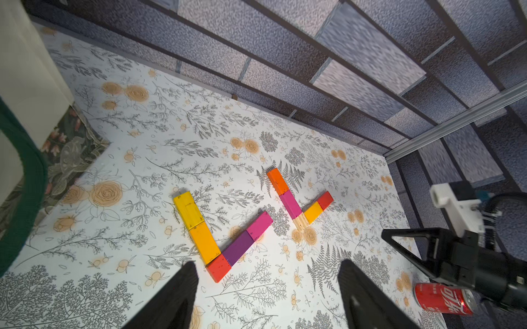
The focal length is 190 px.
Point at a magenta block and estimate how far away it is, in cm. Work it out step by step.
Position in the image: (262, 223)
Opposite edges: (250, 235), (270, 216)
Size in pixels = sqrt((270 - 250)**2 + (235 - 216)**2) = 28 px
Real size ~ 5.7 cm
Depth = focal length * real size / size in pixels = 190 * 5.7 / 28 = 38.7 cm
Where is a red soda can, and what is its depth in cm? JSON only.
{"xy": [442, 298], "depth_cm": 48.6}
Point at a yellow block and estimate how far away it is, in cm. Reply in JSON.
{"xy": [200, 233], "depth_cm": 31.9}
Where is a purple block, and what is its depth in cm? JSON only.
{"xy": [242, 243], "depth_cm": 34.7}
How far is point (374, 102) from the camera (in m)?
0.612
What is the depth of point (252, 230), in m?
0.368
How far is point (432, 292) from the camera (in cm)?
50.7
